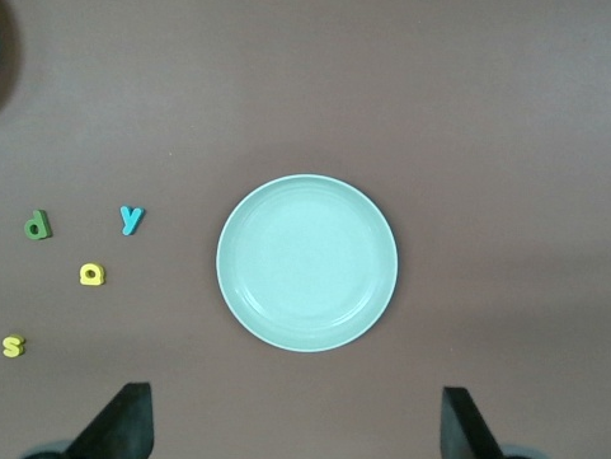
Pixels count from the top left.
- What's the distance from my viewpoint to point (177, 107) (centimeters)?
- 55 cm.
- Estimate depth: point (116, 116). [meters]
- 0.56 m.
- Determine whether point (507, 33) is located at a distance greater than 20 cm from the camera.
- Yes.
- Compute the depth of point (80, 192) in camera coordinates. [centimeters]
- 57 cm.
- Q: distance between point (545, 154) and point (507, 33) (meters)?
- 0.14 m.
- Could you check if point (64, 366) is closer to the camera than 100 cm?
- Yes.
